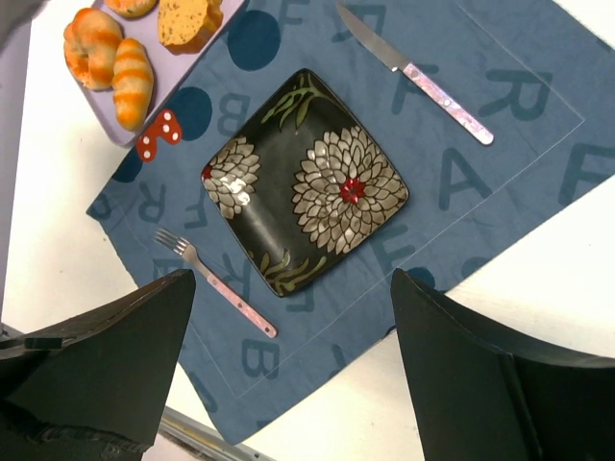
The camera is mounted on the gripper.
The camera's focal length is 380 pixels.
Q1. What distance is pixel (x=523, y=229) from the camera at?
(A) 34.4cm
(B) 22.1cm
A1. A

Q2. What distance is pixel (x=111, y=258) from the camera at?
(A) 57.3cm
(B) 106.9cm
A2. A

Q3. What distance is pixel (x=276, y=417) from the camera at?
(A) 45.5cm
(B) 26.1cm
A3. A

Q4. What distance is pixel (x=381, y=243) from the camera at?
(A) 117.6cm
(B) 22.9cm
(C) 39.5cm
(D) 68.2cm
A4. C

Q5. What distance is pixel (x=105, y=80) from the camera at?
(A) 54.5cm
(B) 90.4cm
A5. A

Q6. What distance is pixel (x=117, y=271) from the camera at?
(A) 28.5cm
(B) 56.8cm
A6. B

